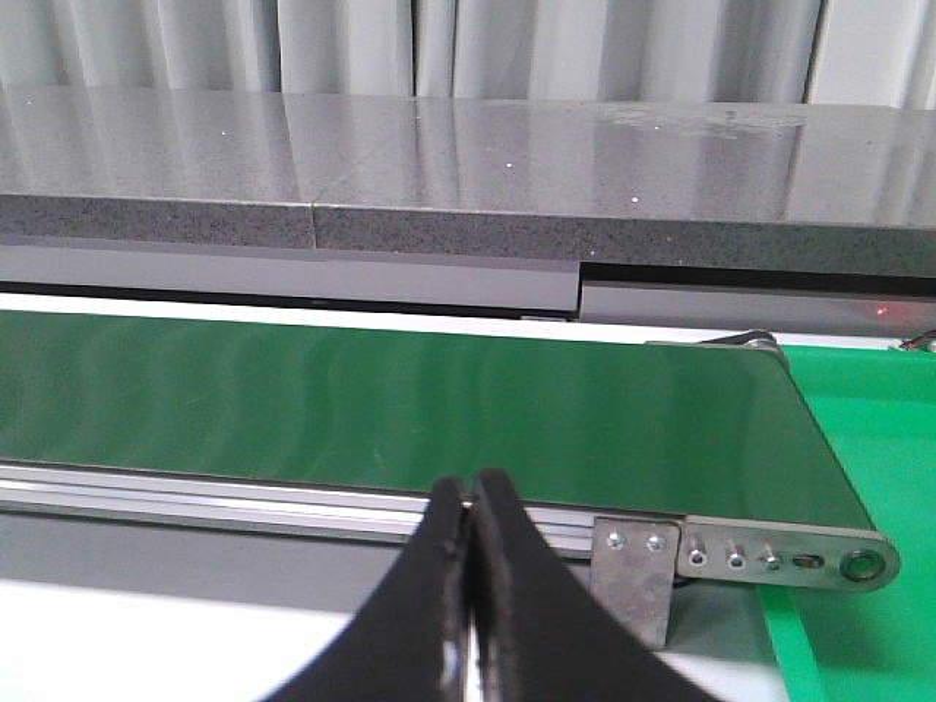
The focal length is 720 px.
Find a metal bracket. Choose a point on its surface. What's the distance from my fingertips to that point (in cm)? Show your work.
Where the fingertips would meet: at (481, 531), depth ≈ 11.7 cm
Metal bracket: at (635, 552), depth ≈ 29.5 cm
Ahead = object depth − fingertip depth = 29.5 − 11.7 = 17.8 cm
Right of the fingertips ≈ 6.7 cm
Down from the fingertips ≈ 5.7 cm
Straight-line distance = √(ahead² + right² + down²) = √(17.8² + 6.7² + 5.7²) = 19.9 cm
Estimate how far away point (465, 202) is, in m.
0.60
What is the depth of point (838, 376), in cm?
49.8
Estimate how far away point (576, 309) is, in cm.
62.7
